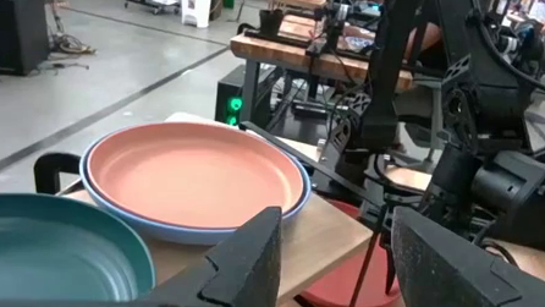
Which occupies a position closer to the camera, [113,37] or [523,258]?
[523,258]

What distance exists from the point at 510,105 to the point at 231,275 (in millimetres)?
428

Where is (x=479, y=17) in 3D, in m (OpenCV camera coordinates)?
(0.234, -0.153, 0.426)

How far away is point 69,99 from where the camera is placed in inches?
111.28

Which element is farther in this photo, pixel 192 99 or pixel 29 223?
pixel 192 99

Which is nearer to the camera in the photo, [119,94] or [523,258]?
[523,258]

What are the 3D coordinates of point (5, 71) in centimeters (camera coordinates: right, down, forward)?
(-195.8, -60.2, 307.2)

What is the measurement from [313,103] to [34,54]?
220.4 cm

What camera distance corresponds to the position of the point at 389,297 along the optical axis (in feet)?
1.504

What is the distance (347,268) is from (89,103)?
2.721 m

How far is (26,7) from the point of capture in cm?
302.0

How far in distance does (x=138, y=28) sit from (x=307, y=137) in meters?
3.070

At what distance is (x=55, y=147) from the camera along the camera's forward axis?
7.472ft

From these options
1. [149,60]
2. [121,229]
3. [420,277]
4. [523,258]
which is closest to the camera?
[420,277]

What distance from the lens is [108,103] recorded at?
9.406 feet

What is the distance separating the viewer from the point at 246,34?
5.796ft

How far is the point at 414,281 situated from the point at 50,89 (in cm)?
329.8

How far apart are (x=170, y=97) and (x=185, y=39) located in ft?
5.830

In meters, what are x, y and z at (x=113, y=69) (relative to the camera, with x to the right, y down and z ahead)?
(-1.340, -0.713, 3.467)

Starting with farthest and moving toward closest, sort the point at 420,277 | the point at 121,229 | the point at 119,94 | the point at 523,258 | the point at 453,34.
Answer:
the point at 119,94, the point at 523,258, the point at 453,34, the point at 121,229, the point at 420,277

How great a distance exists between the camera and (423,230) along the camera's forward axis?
8.5 cm

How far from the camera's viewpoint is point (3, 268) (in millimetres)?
262

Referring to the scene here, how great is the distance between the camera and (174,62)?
383.1 centimetres
